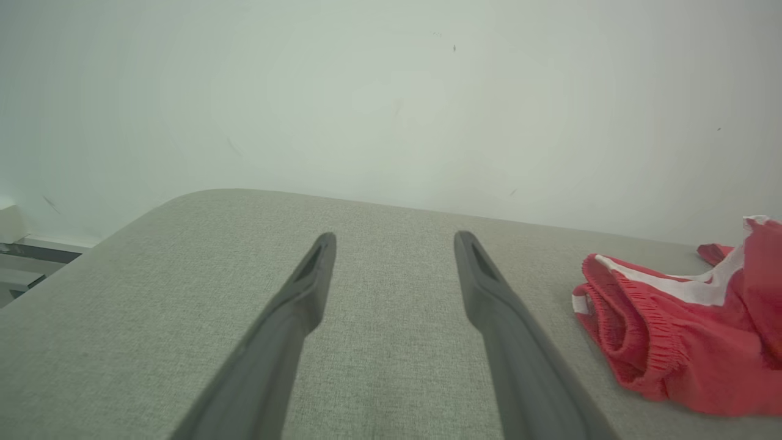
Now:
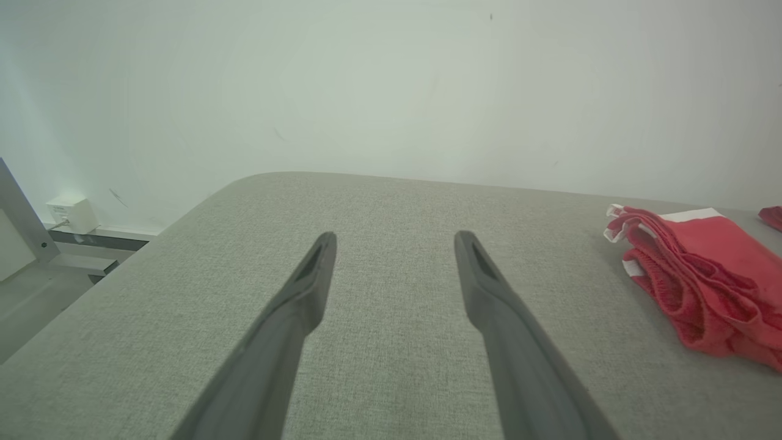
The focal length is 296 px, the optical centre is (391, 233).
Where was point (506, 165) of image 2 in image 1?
[464, 192]
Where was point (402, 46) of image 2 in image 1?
[364, 69]
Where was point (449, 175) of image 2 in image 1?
[409, 199]
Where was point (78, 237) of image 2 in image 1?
[3, 246]
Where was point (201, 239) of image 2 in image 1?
[125, 264]
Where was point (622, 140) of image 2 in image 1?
[572, 174]
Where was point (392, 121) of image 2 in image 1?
[353, 143]
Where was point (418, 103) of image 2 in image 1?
[379, 127]
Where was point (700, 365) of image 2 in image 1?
[635, 412]
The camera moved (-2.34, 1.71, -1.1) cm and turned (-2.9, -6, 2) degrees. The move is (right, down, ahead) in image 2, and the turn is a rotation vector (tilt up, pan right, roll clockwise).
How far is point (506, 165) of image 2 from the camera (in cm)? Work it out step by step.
Same point in image 1: (464, 192)
Lens distortion: small
Without the rotation = (464, 192) rotated by (2.9, 6, -2) degrees = (497, 172)
Disparity in x = 497 - 506 = -9 px, too small to triangulate
Depth ~ 61.8 cm
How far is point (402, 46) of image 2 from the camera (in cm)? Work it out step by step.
Same point in image 1: (364, 69)
Lens distortion: small
Without the rotation = (364, 69) rotated by (2.9, 6, -2) degrees = (389, 50)
Disparity in x = 389 - 402 = -13 px
Pixels from centre = 389 - 391 = -2 px
Depth = (focal length * move right - pixels from centre * move ahead) / disparity = (296 * (-2.34) - (-2) * (-1.1)) / (-13) = (-692.64 - 2.2) / (-13) = -694.84 / (-13) = 53.4 cm
